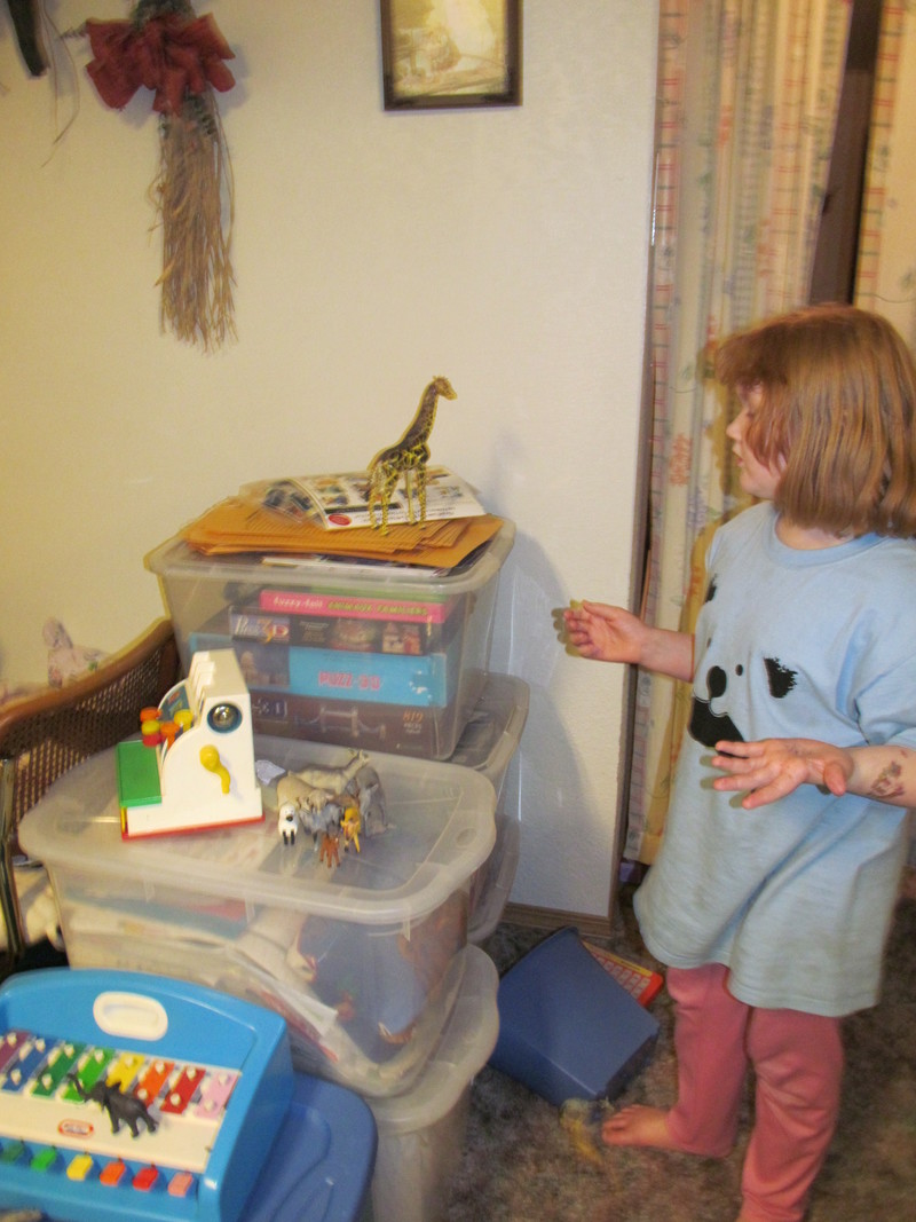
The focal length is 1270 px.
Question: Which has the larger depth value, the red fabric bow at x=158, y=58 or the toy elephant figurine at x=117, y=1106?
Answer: The red fabric bow

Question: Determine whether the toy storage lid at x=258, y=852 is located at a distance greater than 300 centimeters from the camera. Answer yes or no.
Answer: No

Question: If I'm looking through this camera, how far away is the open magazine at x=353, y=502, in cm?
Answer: 158.0 centimeters

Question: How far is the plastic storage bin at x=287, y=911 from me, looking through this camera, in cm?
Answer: 133.7 centimeters

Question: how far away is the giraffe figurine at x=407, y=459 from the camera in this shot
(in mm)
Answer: 1537 millimeters

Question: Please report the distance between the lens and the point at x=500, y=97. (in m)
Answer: 1.597 meters

